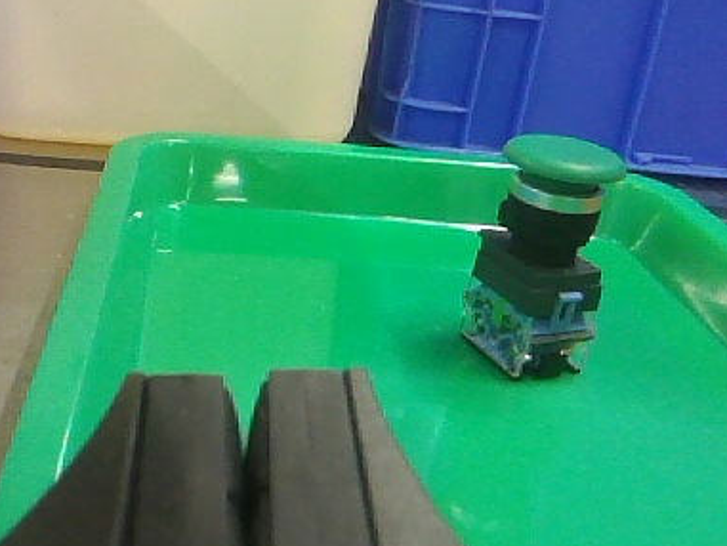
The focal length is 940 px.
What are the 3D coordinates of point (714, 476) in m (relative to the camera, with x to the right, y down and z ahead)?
(0.099, 0.058, 0.293)

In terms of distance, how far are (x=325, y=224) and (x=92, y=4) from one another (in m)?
0.158

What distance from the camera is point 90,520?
0.081 meters

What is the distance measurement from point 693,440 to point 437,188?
172mm

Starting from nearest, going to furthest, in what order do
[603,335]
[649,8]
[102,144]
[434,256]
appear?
1. [603,335]
2. [434,256]
3. [102,144]
4. [649,8]

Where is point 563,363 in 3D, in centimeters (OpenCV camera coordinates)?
(6.5, 3.0, 32.8)

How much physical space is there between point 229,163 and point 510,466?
0.663 feet

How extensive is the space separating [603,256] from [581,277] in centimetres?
12.7

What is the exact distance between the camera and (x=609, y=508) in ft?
0.885

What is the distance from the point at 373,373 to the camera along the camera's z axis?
1.030ft

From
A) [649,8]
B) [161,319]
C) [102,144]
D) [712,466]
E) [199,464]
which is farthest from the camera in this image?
[649,8]

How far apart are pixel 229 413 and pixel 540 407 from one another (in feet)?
0.732

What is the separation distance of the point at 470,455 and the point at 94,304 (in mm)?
117

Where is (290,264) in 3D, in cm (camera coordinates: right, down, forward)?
(-3.0, -0.3, 38.3)

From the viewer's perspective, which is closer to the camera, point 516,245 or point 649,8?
point 516,245

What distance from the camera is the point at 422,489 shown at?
0.298ft

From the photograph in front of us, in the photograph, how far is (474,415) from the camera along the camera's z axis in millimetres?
300

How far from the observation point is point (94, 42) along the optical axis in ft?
1.471

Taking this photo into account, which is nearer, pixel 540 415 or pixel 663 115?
pixel 540 415

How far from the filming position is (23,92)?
0.455 meters

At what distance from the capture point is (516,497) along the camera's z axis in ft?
0.877

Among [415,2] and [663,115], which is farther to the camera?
[663,115]

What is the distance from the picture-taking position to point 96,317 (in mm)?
260
